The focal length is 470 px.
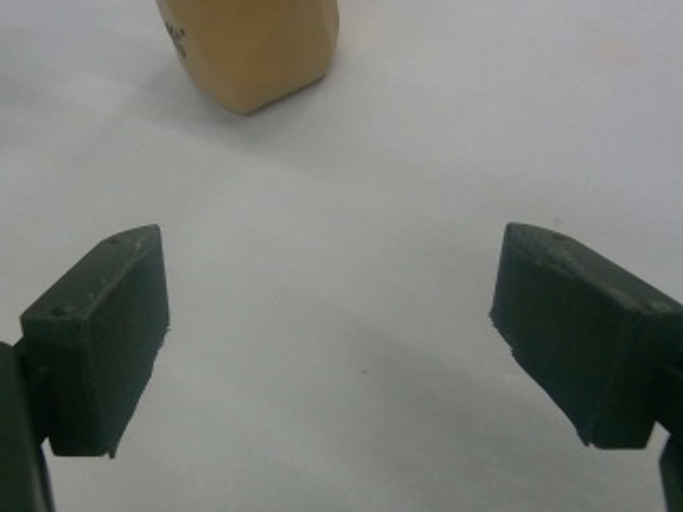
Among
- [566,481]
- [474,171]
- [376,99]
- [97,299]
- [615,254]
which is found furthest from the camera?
[376,99]

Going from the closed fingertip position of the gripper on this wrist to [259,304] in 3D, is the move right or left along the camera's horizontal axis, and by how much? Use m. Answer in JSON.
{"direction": "left", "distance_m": 0.026}

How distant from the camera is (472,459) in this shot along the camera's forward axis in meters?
0.125

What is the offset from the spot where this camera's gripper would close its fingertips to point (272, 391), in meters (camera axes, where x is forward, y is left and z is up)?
(0.025, 0.019, -0.034)

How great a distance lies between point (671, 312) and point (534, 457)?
6.9 cm

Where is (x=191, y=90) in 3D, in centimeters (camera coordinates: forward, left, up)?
(21.8, 7.3, 8.0)

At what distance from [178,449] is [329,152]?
0.121 m

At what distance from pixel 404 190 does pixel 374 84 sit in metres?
0.062

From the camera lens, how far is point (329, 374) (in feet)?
0.458

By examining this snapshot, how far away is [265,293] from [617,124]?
145mm

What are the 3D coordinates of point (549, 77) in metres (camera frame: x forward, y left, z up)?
(0.199, -0.085, 0.074)

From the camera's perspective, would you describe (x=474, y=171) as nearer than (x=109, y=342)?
No

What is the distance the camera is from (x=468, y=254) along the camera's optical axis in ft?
0.518

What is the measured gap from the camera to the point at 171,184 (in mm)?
186

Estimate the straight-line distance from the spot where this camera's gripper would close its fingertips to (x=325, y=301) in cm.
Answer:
4.1

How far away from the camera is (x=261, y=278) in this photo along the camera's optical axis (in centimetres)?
16.0

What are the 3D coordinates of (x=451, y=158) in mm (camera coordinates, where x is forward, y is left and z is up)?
(180, -41, 37)

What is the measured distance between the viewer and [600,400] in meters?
0.077

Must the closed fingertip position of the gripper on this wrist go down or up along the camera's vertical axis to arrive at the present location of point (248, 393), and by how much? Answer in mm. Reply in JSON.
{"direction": "down", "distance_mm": 35}

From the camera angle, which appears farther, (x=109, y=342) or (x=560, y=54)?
(x=560, y=54)

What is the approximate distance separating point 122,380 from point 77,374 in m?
0.011

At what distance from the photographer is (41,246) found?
6.89 inches

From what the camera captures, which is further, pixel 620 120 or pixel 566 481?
pixel 620 120

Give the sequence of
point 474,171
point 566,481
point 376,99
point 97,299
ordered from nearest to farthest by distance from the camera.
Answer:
1. point 97,299
2. point 566,481
3. point 474,171
4. point 376,99

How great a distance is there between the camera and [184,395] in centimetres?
13.9

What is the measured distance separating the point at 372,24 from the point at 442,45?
0.128 ft

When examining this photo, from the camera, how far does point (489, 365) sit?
138mm
